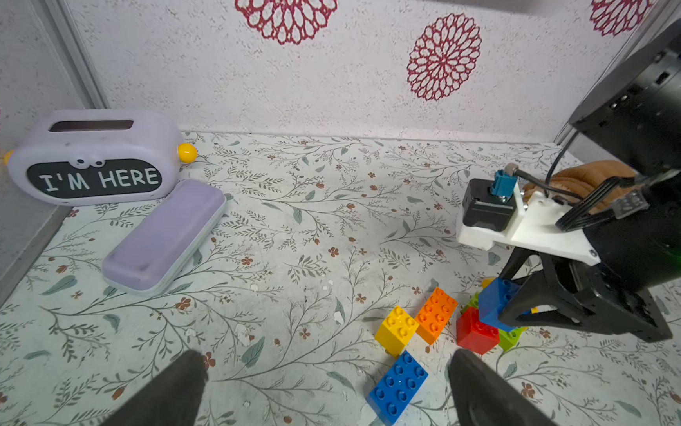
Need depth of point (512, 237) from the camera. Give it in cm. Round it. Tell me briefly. Looks like 20 cm.
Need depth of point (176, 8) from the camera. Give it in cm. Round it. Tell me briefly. Looks like 45 cm.
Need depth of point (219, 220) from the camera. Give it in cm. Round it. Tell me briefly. Looks like 40 cm.
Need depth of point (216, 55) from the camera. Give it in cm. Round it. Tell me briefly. Looks like 50 cm.
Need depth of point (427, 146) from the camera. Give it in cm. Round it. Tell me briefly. Looks like 64 cm.
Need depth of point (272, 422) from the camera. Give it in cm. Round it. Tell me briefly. Looks like 25 cm.
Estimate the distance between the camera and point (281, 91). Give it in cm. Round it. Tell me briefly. About 57 cm.
